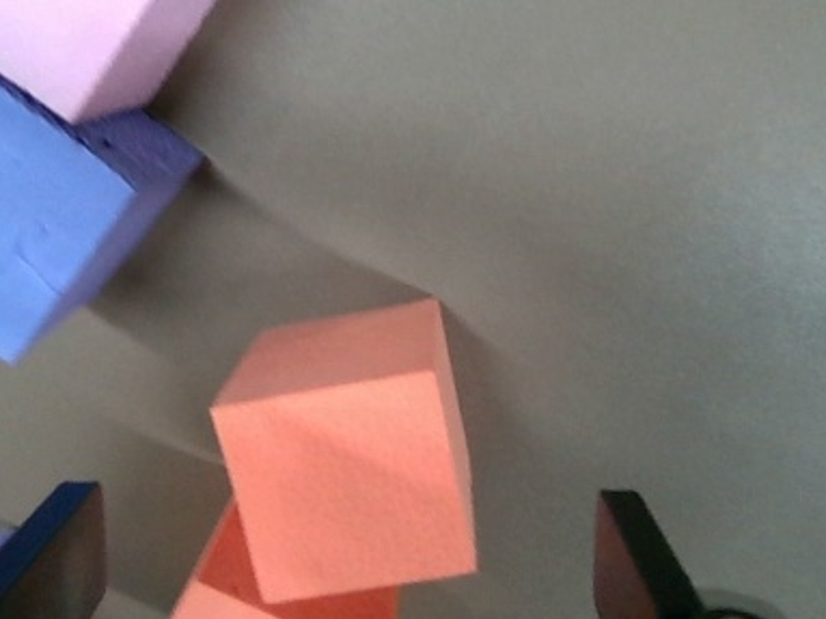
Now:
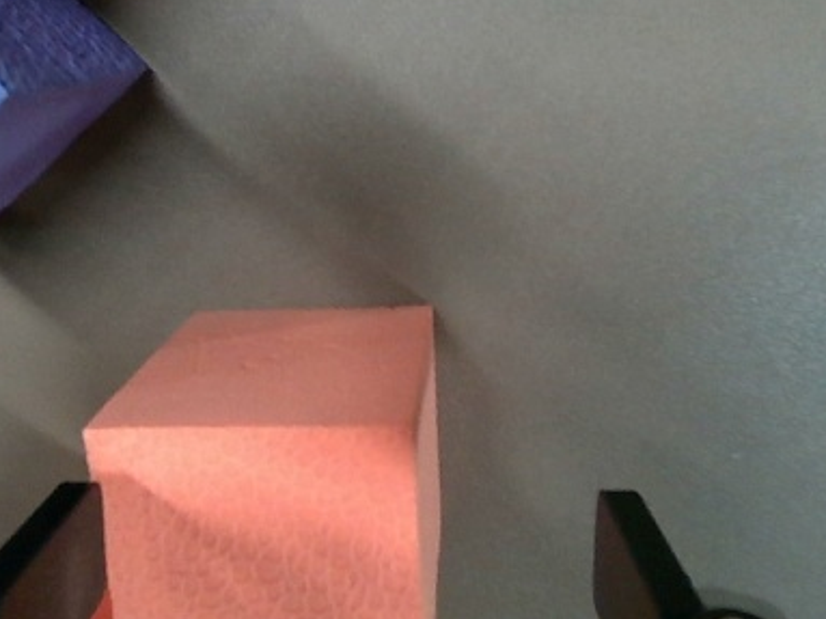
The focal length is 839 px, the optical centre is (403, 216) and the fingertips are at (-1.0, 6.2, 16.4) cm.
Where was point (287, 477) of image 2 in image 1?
[353, 422]
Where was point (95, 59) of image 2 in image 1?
[173, 156]
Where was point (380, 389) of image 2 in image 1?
[407, 355]
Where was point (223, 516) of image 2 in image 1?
[313, 456]
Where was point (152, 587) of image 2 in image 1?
[271, 515]
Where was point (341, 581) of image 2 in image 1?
[401, 489]
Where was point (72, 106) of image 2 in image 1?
[166, 192]
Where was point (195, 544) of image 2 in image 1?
[296, 479]
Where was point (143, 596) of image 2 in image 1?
[266, 522]
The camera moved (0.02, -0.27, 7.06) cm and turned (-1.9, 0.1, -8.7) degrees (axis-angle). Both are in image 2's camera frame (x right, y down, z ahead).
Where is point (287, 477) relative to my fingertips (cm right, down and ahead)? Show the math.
In image 1: (353, 422)
Lens distortion: small
Without the rotation = (353, 422) rotated by (1.9, -0.1, 8.7) degrees = (324, 383)
Shift in y = 383 - 477 = -94 px
Pixels from centre = 383 - 216 = 167 px
Depth = (focal length × move down - pixels from centre × move ahead) / shift = (839 × (-0.27) - 167 × 7.06) / (-94) = (-226.53 - 1179.02) / (-94) = -1405.55 / (-94) = 15.0 cm
Right of the camera = (x - centre x) × depth / focal length = (287 - 403) × 15.0 / 839 = -2.1 cm
Down from the camera = (y - centre y) × depth / focal length = (477 - 216) × 15.0 / 839 = 4.7 cm
Offset = (right, down, depth) - fingertips = (-2.1, 4.7, 15.0) - (-1.0, 6.2, 16.4) = (-1.1, -1.5, -1.4) cm
Is that point where the fingertips would close? maybe
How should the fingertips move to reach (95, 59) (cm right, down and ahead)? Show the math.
In image 1: (173, 156)
Lens distortion: small
Without the rotation = (173, 156) rotated by (1.9, -0.1, 8.7) degrees = (184, 94)
Shift in x = 184 - 95 = 89 px
Pixels from centre = 184 - 403 = -219 px
Depth = (focal length × move right - pixels from centre × move ahead) / shift = (839 × 0.02 - (-219) × 7.06) / 89 = (16.78 - (-1546.14)) / 89 = 1562.92 / 89 = 17.6 cm
Right of the camera = (x - centre x) × depth / focal length = (95 - 403) × 17.6 / 839 = -6.5 cm
Down from the camera = (y - centre y) × depth / focal length = (59 - 216) × 17.6 / 839 = -3.3 cm
Offset = (right, down, depth) - fingertips = (-6.5, -3.3, 17.6) - (-1.0, 6.2, 16.4) = (-5.5, -9.5, 1.2) cm
Is that point where the fingertips would close? no
